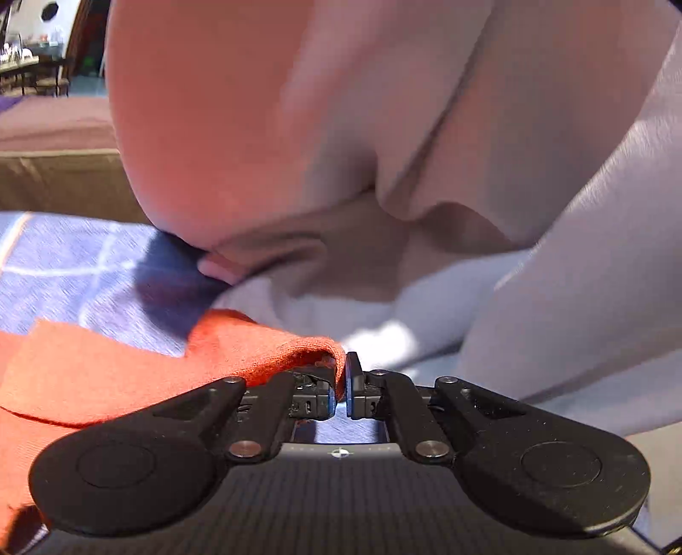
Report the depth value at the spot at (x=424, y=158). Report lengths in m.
about 0.179 meters
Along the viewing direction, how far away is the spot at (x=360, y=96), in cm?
about 14.1 centimeters
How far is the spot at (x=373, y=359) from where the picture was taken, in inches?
about 9.6 inches
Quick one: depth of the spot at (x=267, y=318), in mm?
about 254 millimeters
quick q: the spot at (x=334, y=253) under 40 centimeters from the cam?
yes
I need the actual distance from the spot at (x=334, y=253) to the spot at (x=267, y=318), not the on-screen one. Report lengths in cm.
about 8.7 centimeters
